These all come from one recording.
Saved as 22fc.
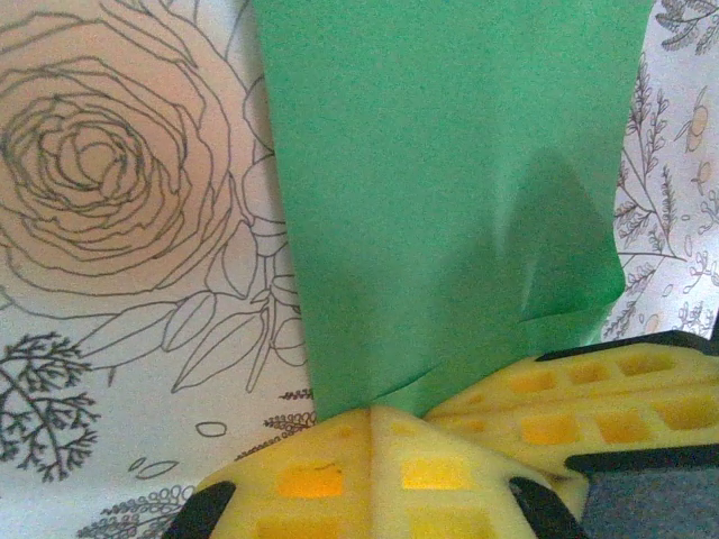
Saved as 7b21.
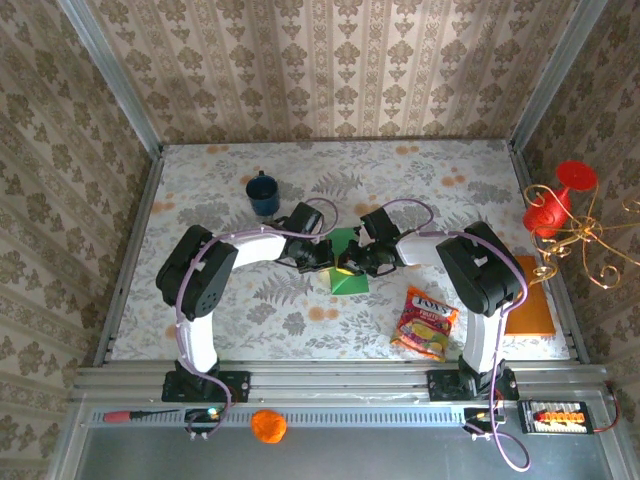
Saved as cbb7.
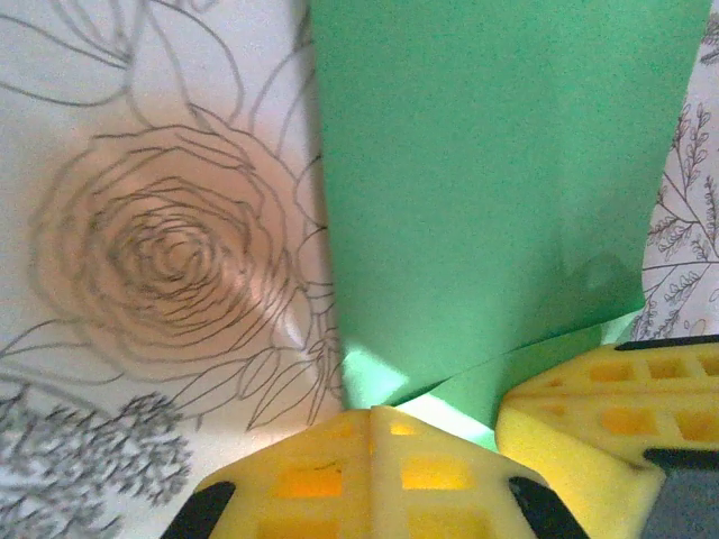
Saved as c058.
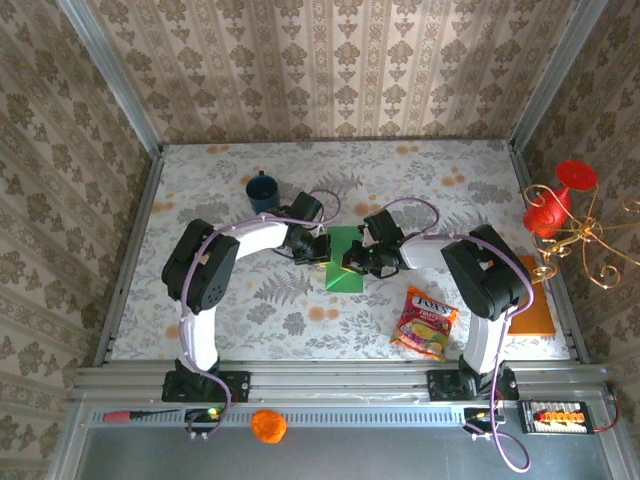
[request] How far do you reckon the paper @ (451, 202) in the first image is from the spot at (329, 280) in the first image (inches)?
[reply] 1.2
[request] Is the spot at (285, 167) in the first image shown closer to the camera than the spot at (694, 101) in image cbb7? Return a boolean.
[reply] True
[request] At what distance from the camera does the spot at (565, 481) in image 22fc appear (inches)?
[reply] 2.7
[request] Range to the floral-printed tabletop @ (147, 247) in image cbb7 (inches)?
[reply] 2.6
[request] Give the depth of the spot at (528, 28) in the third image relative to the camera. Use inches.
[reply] 3.3
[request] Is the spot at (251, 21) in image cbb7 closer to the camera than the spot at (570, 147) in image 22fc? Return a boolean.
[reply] True
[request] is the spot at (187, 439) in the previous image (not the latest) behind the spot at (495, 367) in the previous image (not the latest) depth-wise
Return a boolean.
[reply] False
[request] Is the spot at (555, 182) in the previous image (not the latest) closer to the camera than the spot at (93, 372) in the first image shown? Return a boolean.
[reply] False
